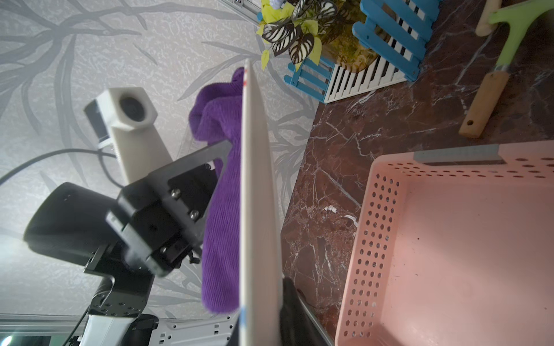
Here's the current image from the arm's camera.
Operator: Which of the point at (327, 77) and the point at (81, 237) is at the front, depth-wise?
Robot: point at (81, 237)
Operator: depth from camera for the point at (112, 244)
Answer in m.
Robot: 0.192
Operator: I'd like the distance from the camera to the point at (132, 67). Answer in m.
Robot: 0.563
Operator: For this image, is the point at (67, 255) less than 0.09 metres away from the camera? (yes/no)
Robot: no
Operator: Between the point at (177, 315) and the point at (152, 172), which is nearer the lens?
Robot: point at (152, 172)
